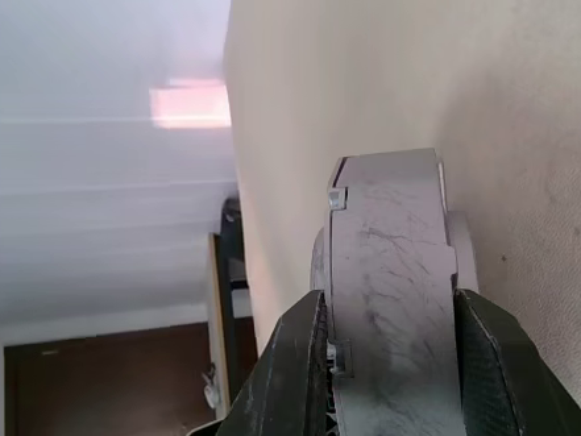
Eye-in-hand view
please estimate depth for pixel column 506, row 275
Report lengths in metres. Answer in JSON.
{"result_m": 0.146}
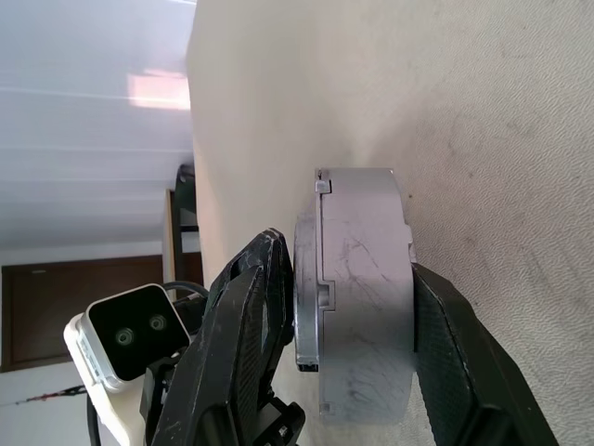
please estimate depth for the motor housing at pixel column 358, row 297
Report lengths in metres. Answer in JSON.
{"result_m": 0.082}
